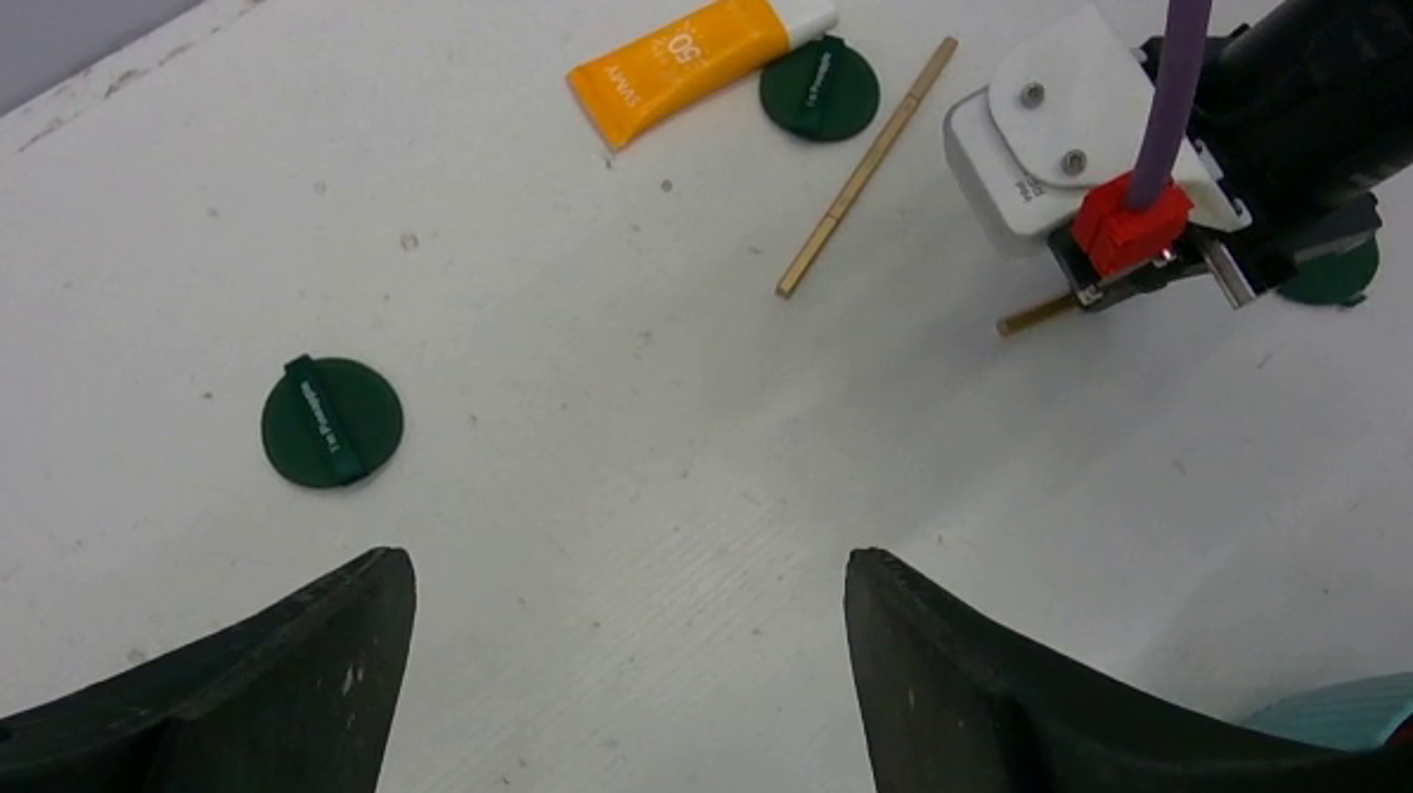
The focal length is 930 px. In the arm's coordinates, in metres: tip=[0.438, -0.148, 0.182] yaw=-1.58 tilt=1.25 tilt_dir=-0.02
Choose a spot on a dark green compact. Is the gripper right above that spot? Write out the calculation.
Dark green compact: pixel (332, 417)
Going straight down, the gripper lands at: (635, 703)
Error right in the picture ≈ -0.111 m
Error up in the picture ≈ 0.100 m
Picture right, in the arm's axes = (cos(yaw), sin(yaw)) = (cos(-1.58), sin(-1.58)) = (-0.009, -1.000)
Picture up, in the arm's axes = (-sin(yaw), cos(yaw)) = (1.000, -0.009)
Move = error right × picture right + error up × picture up = -0.111 × (-0.009, -1.000) + 0.100 × (1.000, -0.009) = (0.101, 0.110) m
Target = tip + move = (0.438, -0.148) + (0.101, 0.110) = (0.539, -0.038) m
Distance to move = √(0.101² + 0.110²) = 0.149 m
Lined up (within 0.02 m)? 0.149 ≥ 0.02, so no
